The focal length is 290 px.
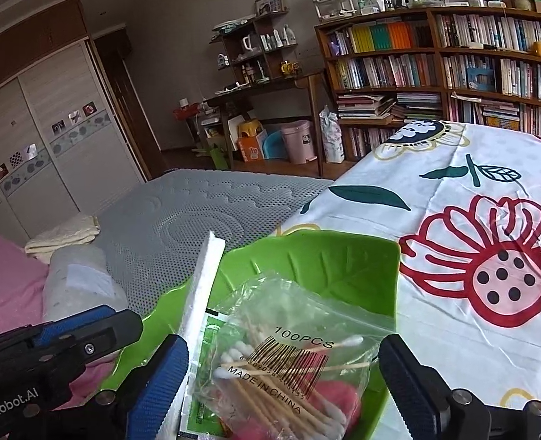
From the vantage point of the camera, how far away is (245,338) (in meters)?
0.14

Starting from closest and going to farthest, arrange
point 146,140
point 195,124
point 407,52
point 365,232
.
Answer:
point 365,232
point 407,52
point 195,124
point 146,140

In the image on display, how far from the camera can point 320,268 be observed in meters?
0.22

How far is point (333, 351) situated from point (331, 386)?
0.068 feet

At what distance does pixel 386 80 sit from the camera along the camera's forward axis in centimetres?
166.1

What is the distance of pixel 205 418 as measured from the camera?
0.380 feet

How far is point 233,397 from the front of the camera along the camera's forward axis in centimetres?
11.0

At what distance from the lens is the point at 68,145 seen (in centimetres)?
240.3

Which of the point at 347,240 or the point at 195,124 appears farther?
the point at 195,124

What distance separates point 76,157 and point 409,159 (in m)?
3.13

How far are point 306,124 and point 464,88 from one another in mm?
1272

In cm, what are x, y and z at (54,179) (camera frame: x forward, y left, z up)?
(236.9, 222.0, 50.3)

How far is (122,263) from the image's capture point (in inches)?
42.70

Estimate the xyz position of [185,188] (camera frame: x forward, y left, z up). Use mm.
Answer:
(1578, 473, 182)

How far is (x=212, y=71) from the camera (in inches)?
112.77

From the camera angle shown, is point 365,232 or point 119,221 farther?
point 119,221

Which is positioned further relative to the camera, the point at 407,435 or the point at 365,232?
the point at 365,232

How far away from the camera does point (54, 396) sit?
6.9cm

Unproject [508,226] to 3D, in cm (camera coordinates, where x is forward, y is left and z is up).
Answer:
(20.2, -21.7, 0.3)

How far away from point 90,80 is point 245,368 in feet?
11.03

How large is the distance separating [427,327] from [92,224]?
5.965 feet

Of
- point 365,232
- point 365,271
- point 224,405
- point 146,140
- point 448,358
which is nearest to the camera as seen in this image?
point 224,405

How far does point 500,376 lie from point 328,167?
213.2cm
